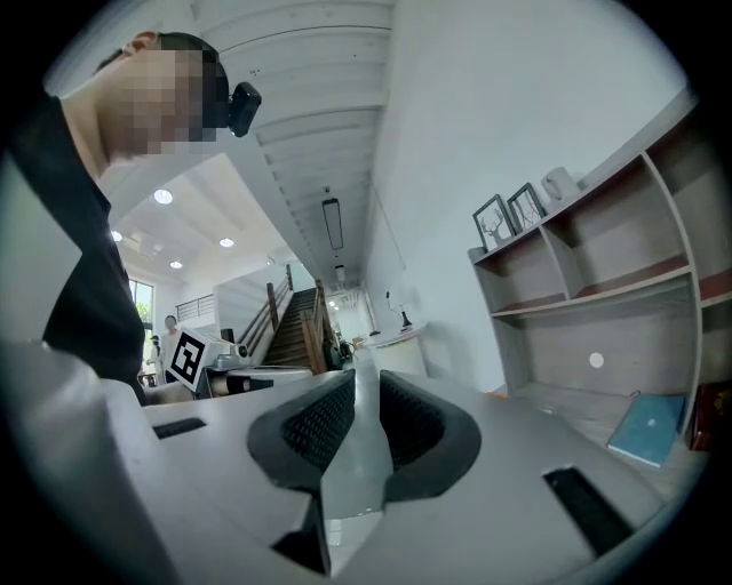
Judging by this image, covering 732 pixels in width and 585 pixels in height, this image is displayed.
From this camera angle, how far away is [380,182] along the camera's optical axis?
1686 mm

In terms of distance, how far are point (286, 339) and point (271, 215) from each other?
2859 millimetres

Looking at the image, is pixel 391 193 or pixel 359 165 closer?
pixel 391 193

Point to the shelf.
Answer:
[595,275]

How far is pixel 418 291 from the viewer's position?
1539 millimetres

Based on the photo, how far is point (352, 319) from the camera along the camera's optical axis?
4802mm

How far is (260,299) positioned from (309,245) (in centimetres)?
194.1

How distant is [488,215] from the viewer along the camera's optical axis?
0.580 meters

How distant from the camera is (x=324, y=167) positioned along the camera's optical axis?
5.396 feet

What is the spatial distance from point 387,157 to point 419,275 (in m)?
1.120

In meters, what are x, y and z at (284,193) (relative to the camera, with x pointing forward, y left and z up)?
(1.816, 0.991, 1.150)

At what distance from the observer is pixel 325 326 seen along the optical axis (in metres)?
4.128

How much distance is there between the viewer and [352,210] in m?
2.497

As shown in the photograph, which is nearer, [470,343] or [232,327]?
[470,343]

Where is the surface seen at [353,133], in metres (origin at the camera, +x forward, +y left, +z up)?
(1.335, 0.121, 1.511)

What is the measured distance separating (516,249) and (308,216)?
248.0cm

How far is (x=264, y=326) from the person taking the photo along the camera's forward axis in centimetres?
353.1

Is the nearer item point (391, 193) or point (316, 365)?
point (391, 193)
